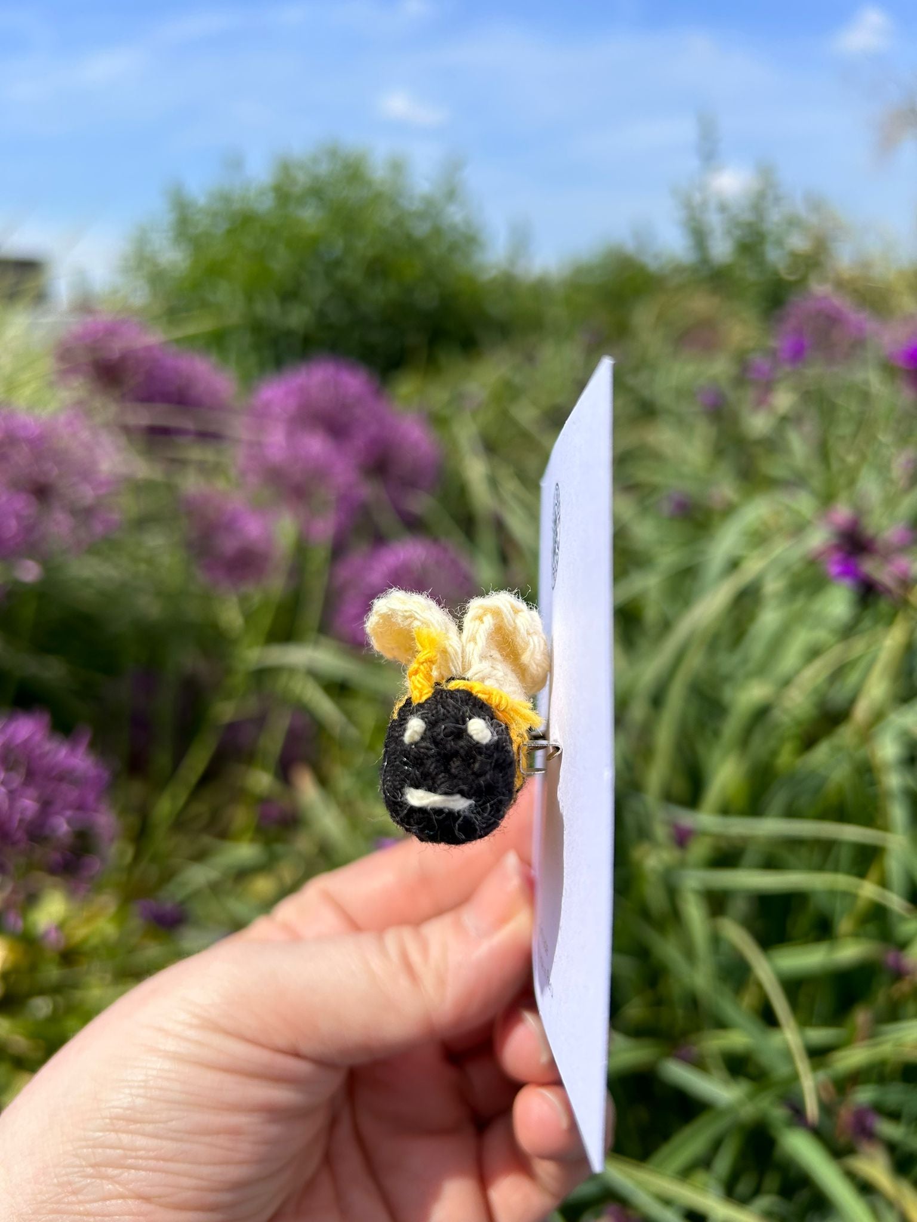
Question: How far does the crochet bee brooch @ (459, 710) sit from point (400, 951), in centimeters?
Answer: Roughly 7.5 cm

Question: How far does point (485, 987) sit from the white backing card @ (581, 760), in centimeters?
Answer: Roughly 8.5 cm

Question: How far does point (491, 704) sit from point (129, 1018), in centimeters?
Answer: Roughly 9.9 cm

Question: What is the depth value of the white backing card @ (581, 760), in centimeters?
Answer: Roughly 16.2 cm

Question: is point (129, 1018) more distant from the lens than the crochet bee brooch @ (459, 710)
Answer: Yes

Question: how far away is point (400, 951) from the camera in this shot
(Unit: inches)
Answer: Roughly 9.0 in

